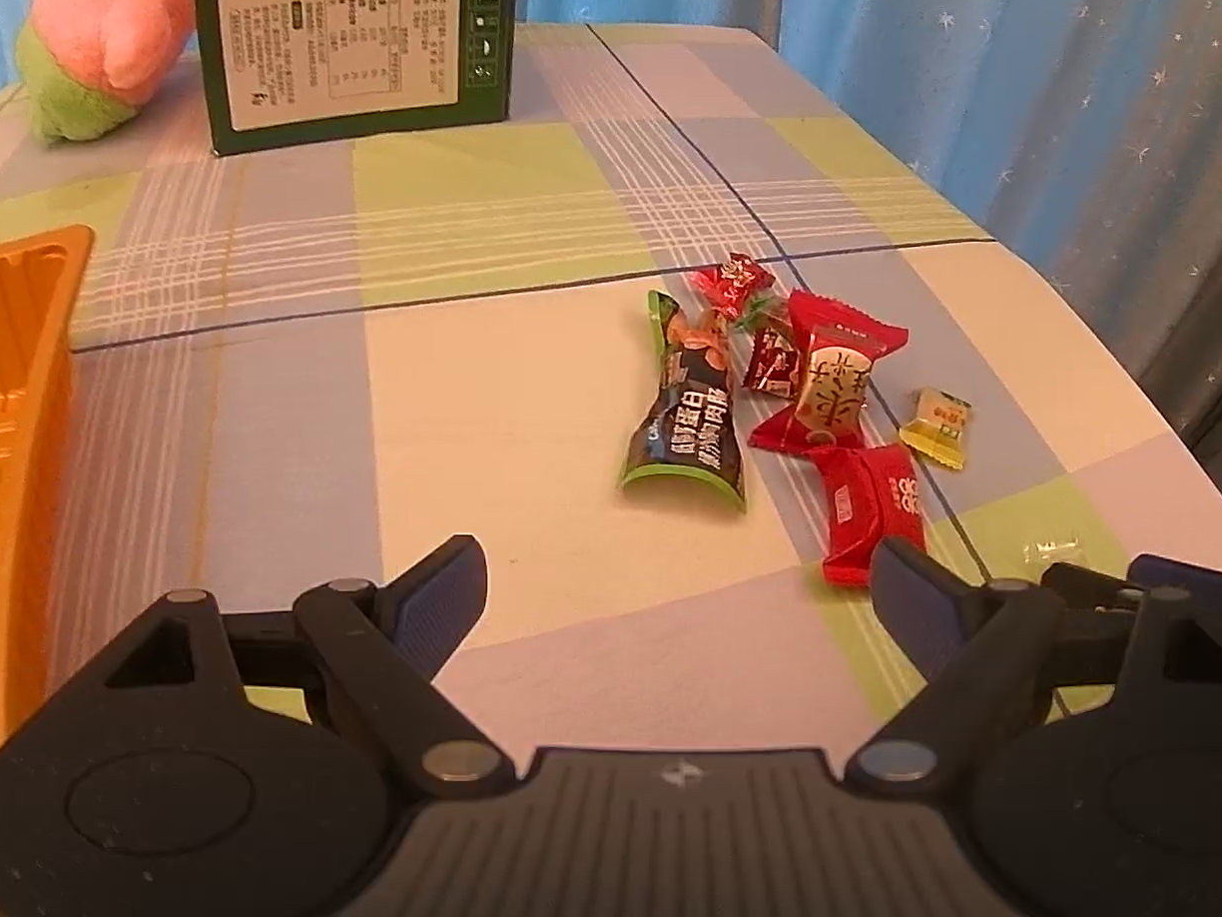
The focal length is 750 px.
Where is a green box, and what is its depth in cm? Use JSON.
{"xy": [375, 25], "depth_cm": 39.9}
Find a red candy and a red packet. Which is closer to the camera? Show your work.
Red candy: at (741, 277), depth ~ 36.9 cm
Red packet: at (875, 498), depth ~ 26.1 cm
Compare the depths: 26.1 < 36.9
Answer: red packet
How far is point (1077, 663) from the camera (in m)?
0.085
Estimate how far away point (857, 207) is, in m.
0.466
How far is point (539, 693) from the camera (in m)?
0.216
